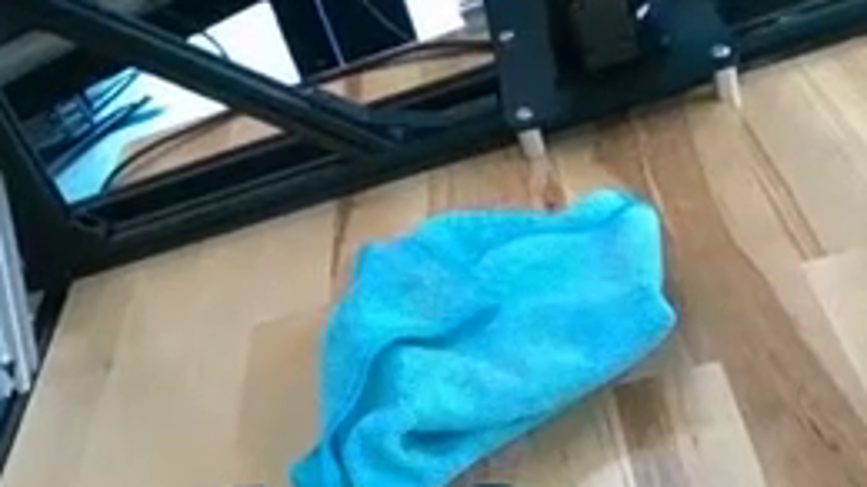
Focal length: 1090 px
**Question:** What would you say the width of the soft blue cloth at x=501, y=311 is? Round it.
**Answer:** Probably around 17 centimeters.

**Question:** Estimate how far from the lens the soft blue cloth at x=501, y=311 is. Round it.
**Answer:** Around 47 centimeters.

